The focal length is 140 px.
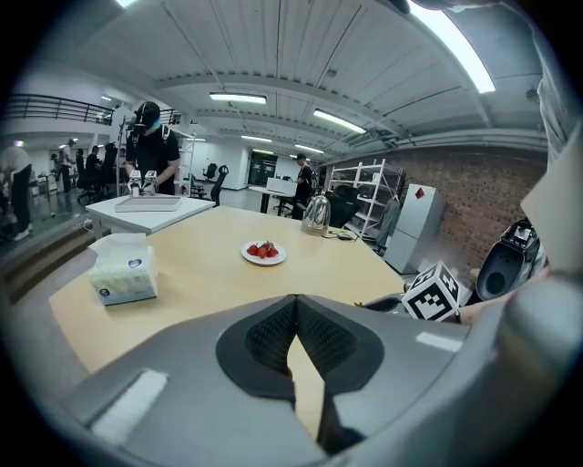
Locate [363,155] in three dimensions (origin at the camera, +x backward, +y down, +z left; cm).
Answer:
(-388.0, -243.3, -226.5)

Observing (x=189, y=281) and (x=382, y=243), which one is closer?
(x=189, y=281)

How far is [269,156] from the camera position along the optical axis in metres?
4.487

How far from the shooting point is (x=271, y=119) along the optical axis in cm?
339.0

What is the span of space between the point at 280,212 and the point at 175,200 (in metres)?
2.241

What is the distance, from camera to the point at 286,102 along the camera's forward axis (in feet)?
8.118

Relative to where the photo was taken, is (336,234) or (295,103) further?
(295,103)

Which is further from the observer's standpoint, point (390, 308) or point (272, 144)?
point (272, 144)

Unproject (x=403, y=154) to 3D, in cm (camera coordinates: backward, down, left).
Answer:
(-253.0, -181.3, -262.8)

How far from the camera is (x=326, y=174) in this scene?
15.520 feet

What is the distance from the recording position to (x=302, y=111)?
281.2 cm

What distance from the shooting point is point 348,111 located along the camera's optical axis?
229.9 cm

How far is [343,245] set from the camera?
690 millimetres

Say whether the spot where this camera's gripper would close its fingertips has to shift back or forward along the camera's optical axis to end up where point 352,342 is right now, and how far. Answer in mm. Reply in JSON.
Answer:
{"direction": "back", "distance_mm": 54}

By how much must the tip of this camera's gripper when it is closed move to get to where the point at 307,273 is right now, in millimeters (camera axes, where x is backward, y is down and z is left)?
(-302, 79, -36)

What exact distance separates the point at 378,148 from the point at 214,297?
4.626 m

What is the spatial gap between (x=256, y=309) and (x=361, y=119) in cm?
383.4

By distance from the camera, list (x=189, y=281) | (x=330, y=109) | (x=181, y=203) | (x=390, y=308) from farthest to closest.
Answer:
1. (x=330, y=109)
2. (x=181, y=203)
3. (x=189, y=281)
4. (x=390, y=308)

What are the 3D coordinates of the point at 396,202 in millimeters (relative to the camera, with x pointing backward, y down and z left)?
(-2242, -539, -1973)

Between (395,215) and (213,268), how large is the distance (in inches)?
115.95

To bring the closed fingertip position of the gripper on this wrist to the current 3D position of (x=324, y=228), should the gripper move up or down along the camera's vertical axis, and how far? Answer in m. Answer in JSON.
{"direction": "up", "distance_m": 0.063}

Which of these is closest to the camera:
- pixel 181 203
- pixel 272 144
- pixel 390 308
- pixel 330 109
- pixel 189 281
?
pixel 390 308

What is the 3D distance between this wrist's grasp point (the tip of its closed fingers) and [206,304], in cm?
23.9

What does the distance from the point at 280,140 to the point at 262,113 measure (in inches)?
52.70

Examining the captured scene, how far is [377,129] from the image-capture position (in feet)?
8.544

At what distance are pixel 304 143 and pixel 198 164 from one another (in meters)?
4.279

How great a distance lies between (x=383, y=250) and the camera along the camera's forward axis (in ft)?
8.677
